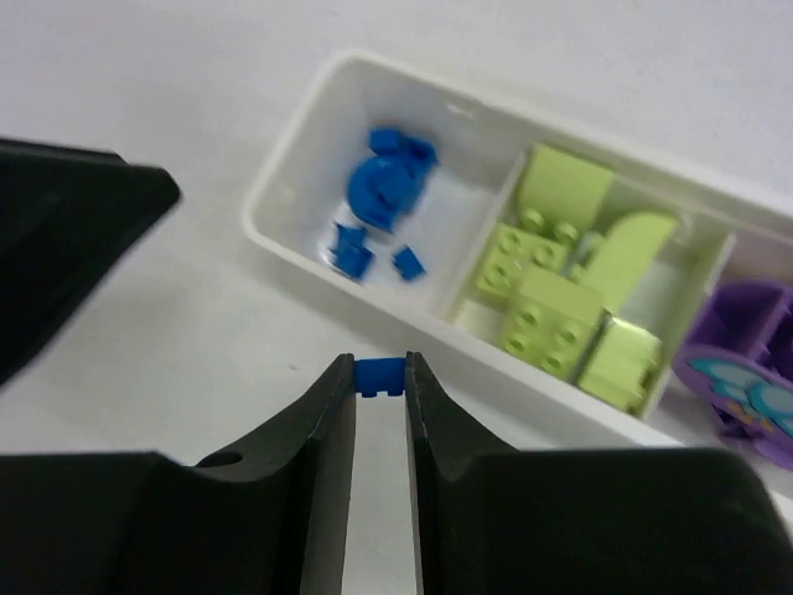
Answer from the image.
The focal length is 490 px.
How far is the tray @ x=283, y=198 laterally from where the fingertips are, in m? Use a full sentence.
I need to move sideways to line up with the tray @ x=283, y=198, and the move is 0.048 m left.
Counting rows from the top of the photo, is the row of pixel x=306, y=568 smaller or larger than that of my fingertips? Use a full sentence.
The row number is larger for pixel x=306, y=568.
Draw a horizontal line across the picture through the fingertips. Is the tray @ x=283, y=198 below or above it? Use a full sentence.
The tray @ x=283, y=198 appears above the fingertips in the picture.
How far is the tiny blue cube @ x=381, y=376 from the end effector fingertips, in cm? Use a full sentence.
From the fingertips, the distance to the tiny blue cube @ x=381, y=376 comes to 0.8 cm.
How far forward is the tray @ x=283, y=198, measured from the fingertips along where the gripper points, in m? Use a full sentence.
The approach depth from the fingertips to the tray @ x=283, y=198 is about 0.101 m.
